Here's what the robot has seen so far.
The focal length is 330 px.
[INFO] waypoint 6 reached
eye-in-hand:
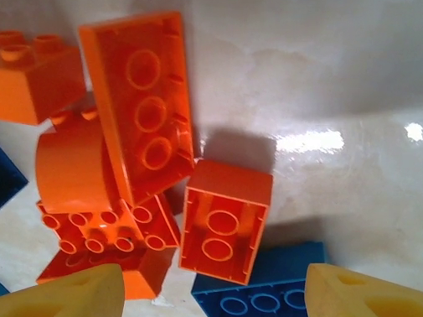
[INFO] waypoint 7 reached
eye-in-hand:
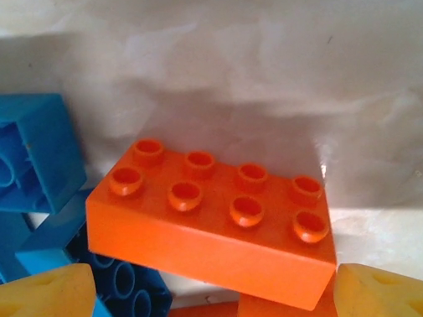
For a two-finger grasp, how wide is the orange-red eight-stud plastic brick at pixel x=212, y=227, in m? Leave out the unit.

0.035

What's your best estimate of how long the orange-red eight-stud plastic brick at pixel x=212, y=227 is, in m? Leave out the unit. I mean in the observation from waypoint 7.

0.062

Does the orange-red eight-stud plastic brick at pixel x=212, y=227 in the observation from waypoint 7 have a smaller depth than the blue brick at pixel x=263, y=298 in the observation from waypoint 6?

yes

